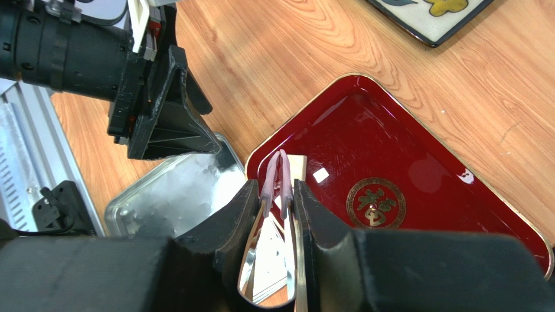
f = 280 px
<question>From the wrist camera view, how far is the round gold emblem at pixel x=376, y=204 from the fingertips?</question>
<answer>About 16.1 cm</answer>
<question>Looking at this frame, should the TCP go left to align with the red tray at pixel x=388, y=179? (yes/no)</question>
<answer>No</answer>
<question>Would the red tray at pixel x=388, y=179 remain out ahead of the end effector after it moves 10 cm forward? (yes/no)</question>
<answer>No</answer>
